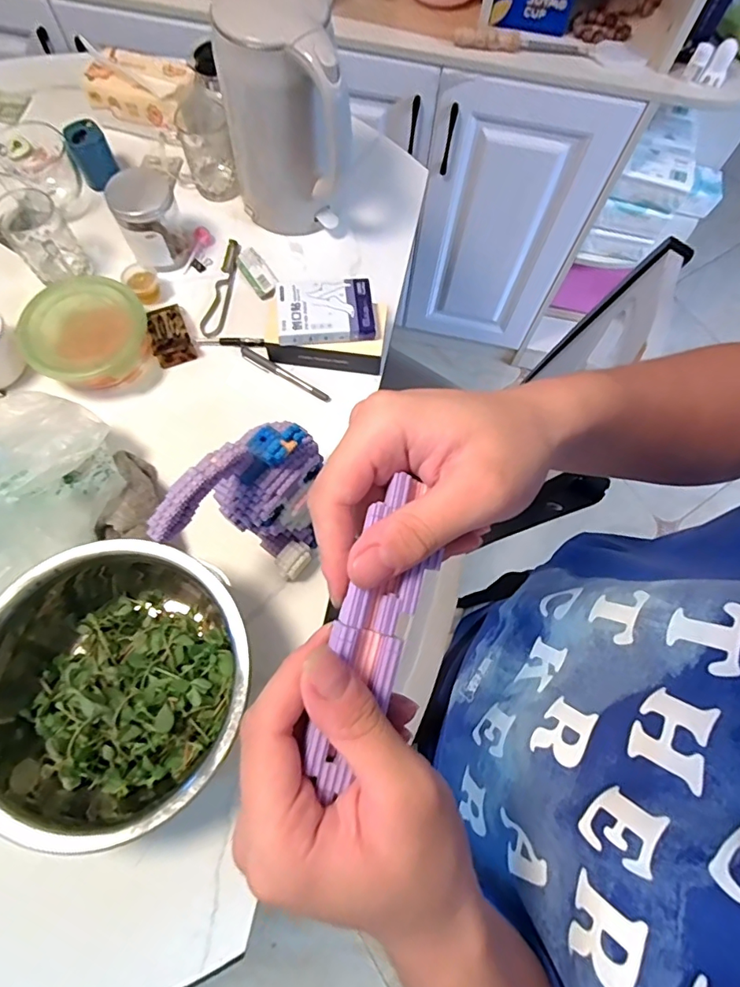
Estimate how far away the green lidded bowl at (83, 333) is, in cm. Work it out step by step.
Opposite edges: (15, 333), (148, 333)
Actual span across the view ≈ 17.0 cm
Span in the image = 148 - 15 = 133 px
Focal length ≈ 500 px
Distance = focal length × actual span / span in the image = 500 × 17.0 / 133 = 63.9 cm
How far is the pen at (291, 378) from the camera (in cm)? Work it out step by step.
Opposite edges: (240, 349), (328, 402)
Actual span across the view ≈ 13.8 cm
Span in the image = √((328 - 240)² + (402 - 349)²) = 103 px
Distance = focal length × actual span / span in the image = 500 × 13.8 / 103 = 67.0 cm
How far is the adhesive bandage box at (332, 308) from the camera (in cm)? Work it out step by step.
Opposite edges: (278, 315), (374, 308)
Actual span across the view ≈ 12.2 cm
Span in the image = √((374 - 278)² + (315 - 308)²) = 96 px
Distance = focal length × actual span / span in the image = 500 × 12.2 / 96 = 63.5 cm
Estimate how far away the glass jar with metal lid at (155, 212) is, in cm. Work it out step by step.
Opposite edges: (131, 167), (171, 272)
Actual span across the view ≈ 15.2 cm
Span in the image = √((171 - 131)² + (272 - 167)²) = 112 px
Distance = focal length × actual span / span in the image = 500 × 15.2 / 112 = 67.9 cm
